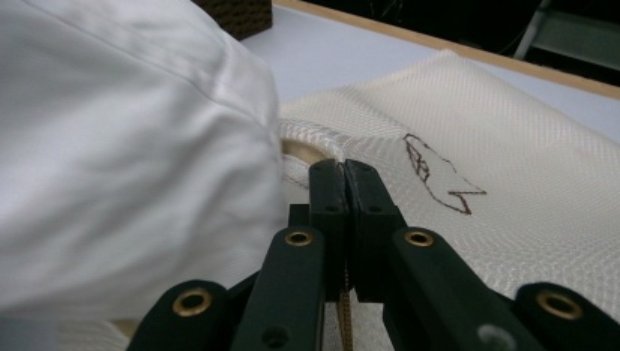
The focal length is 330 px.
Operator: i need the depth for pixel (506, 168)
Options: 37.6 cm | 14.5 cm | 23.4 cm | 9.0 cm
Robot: 23.4 cm
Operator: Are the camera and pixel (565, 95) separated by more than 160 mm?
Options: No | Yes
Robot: Yes
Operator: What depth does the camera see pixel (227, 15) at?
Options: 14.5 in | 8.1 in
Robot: 14.5 in
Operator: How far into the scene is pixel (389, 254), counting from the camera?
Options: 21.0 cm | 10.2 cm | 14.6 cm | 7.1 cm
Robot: 7.1 cm
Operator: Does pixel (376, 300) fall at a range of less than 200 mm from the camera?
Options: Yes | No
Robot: Yes
